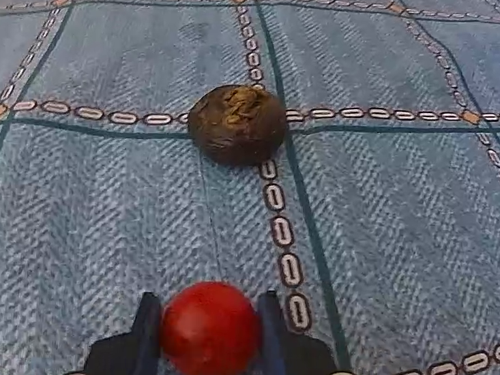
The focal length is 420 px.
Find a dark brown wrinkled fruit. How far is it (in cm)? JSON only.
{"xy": [238, 133], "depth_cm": 16.2}
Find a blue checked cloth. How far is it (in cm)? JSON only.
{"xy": [78, 225], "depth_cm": 15.0}
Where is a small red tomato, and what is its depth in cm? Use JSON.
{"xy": [211, 339], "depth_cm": 10.8}
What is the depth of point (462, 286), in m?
0.140
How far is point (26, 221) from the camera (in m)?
0.146
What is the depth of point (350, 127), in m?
0.191
